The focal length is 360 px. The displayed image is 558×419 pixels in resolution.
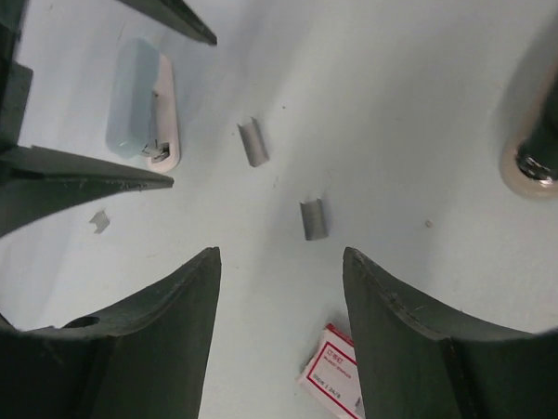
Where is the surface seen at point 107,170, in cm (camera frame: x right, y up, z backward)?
(-8.5, 1.9, -17.9)

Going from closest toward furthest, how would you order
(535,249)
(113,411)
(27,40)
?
(113,411) < (535,249) < (27,40)

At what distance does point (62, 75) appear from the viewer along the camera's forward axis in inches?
15.97

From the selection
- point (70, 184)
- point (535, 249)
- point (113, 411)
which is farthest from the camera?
point (535, 249)

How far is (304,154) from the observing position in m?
0.253

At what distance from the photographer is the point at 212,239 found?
277 mm

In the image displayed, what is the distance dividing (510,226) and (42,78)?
0.491 metres

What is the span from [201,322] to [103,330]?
0.049 m

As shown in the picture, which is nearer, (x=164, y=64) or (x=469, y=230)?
(x=469, y=230)

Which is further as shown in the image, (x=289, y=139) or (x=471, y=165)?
(x=289, y=139)

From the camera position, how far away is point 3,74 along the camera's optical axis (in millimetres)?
145

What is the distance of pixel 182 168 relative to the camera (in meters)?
0.302

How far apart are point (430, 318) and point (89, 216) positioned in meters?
0.342

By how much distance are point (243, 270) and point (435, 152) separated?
0.488 feet

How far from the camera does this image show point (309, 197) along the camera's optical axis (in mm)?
247

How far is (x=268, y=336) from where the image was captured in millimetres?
242

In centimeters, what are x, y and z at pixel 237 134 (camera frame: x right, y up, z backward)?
(-3.2, 5.8, -28.3)

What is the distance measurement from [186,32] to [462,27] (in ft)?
0.539

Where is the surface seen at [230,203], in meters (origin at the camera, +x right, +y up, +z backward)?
(-0.036, 0.004, -0.274)

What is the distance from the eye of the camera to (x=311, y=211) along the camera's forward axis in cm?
24.4

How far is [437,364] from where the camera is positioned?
59mm

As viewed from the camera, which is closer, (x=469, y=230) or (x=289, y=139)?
(x=469, y=230)

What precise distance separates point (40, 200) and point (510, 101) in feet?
0.789
